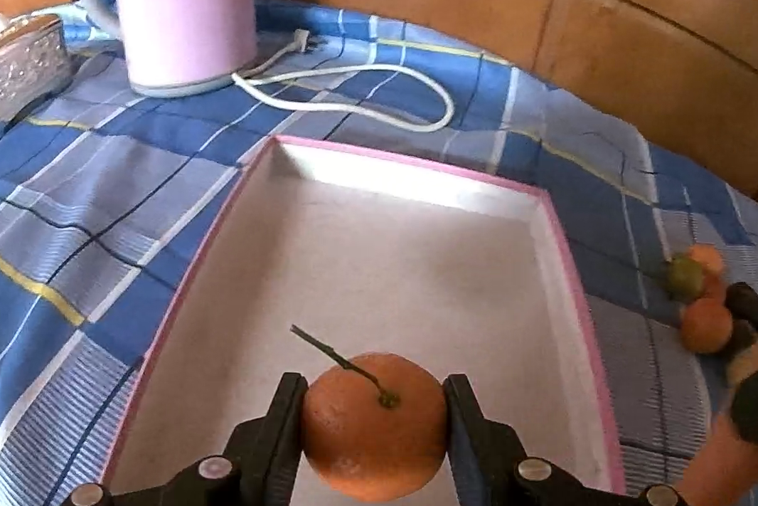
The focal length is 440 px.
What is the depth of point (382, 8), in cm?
45.7
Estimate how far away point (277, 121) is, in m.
0.34
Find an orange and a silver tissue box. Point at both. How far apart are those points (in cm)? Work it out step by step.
Orange: pixel (374, 452), depth ≈ 9.2 cm
Silver tissue box: pixel (34, 74), depth ≈ 33.4 cm
Offset across the image ≈ 44.7 cm
Depth offset = 33.4 - 9.2 = 24.2 cm
Total distance = √(offset across the image² + depth offset²) = √(44.7² + 24.2²) = 50.8 cm
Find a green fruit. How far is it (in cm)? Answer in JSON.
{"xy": [686, 276], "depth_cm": 25.9}
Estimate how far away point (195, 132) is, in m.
0.32
